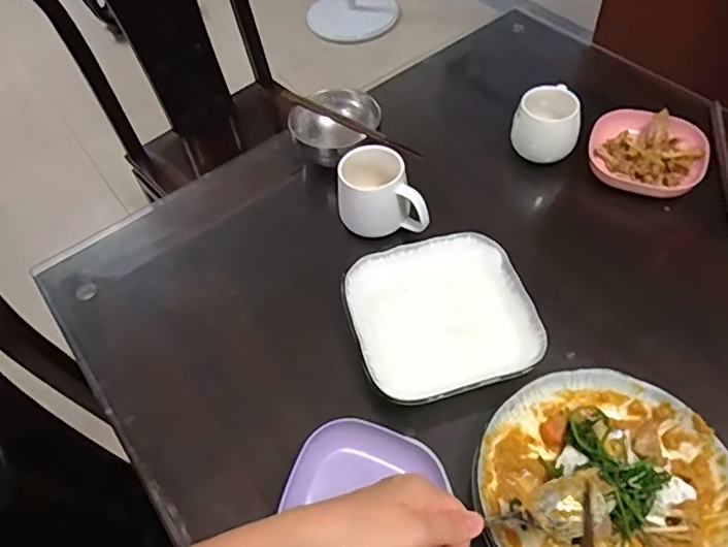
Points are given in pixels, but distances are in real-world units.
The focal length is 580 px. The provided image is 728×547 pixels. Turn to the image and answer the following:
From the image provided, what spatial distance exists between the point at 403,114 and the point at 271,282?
469 millimetres

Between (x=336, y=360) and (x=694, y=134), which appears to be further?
(x=694, y=134)

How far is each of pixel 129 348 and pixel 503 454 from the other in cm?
44.4

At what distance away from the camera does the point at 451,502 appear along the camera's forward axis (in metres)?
0.402

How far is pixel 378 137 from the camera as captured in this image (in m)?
0.778

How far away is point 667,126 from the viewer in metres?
0.789

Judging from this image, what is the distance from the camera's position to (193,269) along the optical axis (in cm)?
77.0

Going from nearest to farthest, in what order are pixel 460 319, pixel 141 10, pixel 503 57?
pixel 460 319 → pixel 503 57 → pixel 141 10

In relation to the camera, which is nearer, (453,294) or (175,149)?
(453,294)

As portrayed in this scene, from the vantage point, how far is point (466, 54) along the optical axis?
3.391 feet

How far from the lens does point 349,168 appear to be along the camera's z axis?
72.1 centimetres

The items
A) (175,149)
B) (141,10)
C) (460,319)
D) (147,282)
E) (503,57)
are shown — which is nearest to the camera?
(460,319)

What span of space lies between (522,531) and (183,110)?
144.8cm

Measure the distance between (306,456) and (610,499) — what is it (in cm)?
26.7

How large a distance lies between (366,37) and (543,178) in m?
1.978

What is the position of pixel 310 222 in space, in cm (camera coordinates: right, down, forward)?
(-7.3, -7.0, 79.7)

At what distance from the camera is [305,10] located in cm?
257.2

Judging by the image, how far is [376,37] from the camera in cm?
259.9

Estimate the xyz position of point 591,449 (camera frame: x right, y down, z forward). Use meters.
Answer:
(0.204, 0.158, 0.522)

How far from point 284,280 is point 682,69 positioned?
1.426 metres

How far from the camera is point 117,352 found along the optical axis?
69.1cm

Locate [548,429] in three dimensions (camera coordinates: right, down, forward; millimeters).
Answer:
(178, 151, 563)
